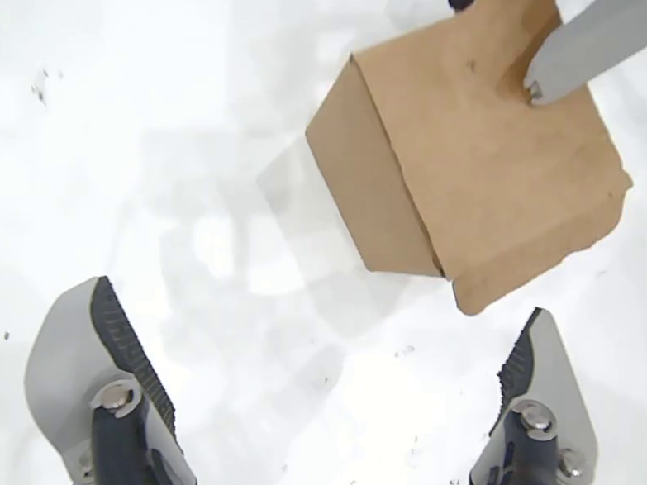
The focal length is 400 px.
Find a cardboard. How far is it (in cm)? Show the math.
Pixel: (444, 173)
Opposite edges: (413, 32), (530, 279)
Size in the image = sqrt((530 - 413)**2 + (279 - 32)**2) = 273 px
Real size ~ 9.4 cm
Distance from the camera = focal length * real size / size in the image = 400 * 9.4 / 273 = 13.8 cm
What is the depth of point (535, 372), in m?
0.093
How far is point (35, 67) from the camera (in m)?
0.170
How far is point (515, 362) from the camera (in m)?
0.104
